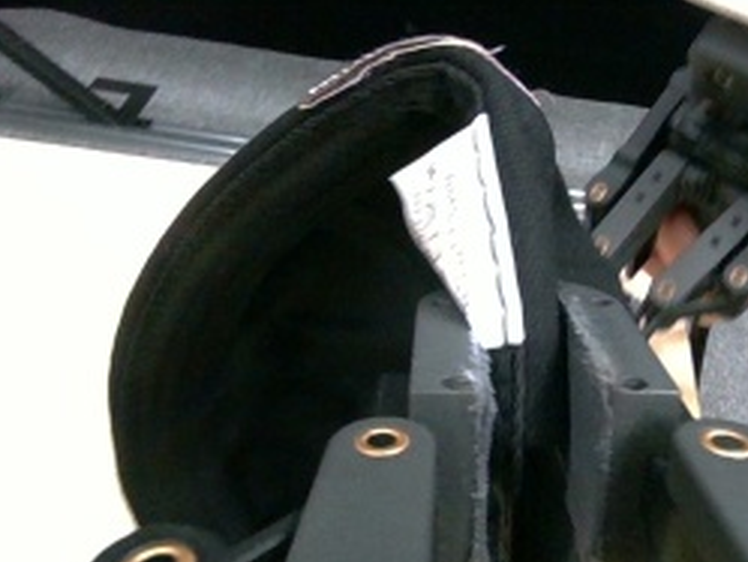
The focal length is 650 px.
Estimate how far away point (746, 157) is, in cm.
22.3
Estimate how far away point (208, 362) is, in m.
0.146
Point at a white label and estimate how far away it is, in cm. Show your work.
Pixel: (449, 184)
Edge pixels: (420, 245), (505, 228)
Apparent size = √((505 − 420)² + (245 − 228)²) = 87 px
Actual size ≈ 1.3 cm
Depth = focal length × actual size ÷ apparent size = 650 × 1.3 ÷ 87 = 9.7 cm
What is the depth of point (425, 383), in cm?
7.9
